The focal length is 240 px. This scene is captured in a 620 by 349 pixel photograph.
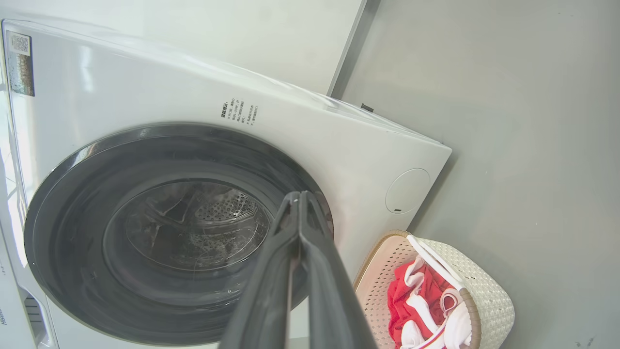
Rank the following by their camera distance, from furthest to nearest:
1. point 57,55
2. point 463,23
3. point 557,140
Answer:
point 463,23 → point 557,140 → point 57,55

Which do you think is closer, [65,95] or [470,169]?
[65,95]

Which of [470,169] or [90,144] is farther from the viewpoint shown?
[470,169]

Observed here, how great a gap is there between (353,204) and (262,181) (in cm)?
19.2

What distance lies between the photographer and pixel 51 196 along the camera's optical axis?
318mm

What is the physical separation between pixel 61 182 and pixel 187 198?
167 millimetres

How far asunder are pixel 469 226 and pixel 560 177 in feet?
0.548

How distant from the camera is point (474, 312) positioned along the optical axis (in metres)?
0.315

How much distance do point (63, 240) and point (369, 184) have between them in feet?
1.713

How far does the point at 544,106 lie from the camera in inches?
15.53

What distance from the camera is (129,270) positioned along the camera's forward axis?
0.440 meters

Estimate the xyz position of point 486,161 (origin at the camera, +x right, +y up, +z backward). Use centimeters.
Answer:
(35.2, 6.3, -47.2)

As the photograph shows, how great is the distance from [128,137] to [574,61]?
0.692 meters

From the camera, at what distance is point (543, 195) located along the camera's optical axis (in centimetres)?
37.7

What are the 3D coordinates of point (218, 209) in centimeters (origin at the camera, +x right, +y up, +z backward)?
(-17.8, -3.2, -45.9)

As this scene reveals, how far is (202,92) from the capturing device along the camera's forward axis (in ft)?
1.066

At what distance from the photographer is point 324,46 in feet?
2.974

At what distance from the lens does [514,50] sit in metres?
0.457

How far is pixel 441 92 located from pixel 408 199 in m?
0.306

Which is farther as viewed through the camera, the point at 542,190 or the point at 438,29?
the point at 438,29

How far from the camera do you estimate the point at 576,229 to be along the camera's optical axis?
33.1 centimetres

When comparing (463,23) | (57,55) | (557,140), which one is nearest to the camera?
(57,55)

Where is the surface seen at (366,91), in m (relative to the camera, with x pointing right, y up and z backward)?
(0.217, 0.393, -0.922)
